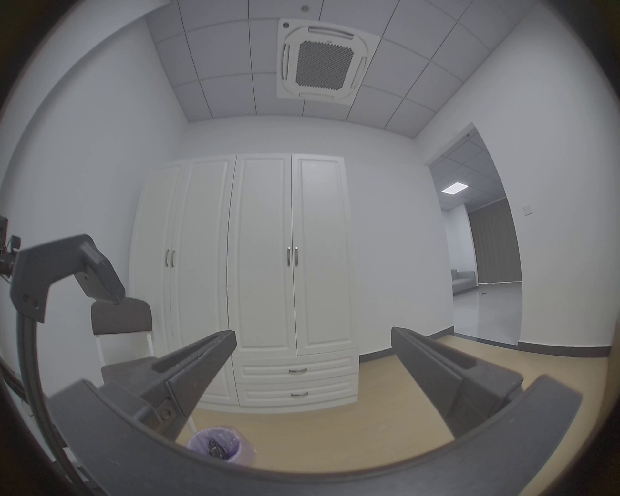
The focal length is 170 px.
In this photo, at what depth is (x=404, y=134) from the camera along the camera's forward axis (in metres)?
2.111

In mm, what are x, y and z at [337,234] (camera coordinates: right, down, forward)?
(182, -87, 1067)

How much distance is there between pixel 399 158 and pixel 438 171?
189.7 cm

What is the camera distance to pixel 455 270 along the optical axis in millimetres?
4289

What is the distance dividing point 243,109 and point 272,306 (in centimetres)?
232.0

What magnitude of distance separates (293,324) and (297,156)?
1.126 meters

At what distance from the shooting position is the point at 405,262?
1.720m

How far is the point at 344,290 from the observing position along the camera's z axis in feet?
3.328

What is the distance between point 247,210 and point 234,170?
12.92 inches

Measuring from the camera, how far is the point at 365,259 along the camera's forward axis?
165.0cm

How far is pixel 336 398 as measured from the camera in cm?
87.9

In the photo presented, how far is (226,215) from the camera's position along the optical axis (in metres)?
0.981

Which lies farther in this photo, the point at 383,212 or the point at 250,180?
the point at 383,212

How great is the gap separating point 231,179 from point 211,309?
0.846m

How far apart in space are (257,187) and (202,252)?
0.546 meters

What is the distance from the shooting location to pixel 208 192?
3.232 feet

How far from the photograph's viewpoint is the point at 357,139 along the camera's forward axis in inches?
76.05

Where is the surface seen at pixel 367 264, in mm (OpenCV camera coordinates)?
(592, 164, 1646)

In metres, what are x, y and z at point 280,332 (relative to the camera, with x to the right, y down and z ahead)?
(-0.170, 0.494, 0.918)

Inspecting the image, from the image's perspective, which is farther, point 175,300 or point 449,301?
point 449,301

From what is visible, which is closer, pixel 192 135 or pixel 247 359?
pixel 247 359
